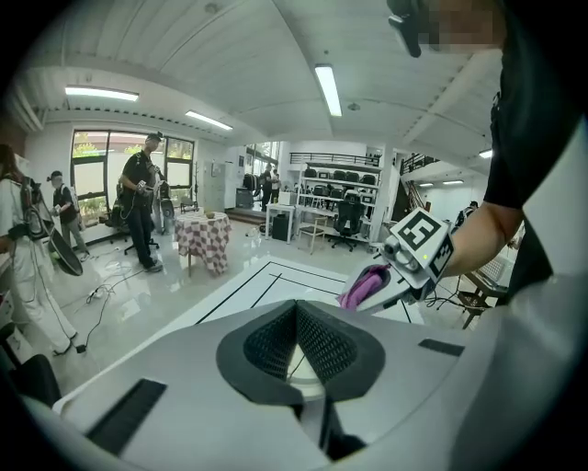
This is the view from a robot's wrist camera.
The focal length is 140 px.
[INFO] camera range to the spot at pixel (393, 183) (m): 4.86
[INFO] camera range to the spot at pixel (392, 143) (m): 2.94
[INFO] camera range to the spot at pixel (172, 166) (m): 3.31
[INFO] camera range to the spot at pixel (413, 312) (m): 0.36
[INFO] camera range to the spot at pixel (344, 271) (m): 2.21
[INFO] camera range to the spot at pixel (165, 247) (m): 2.06
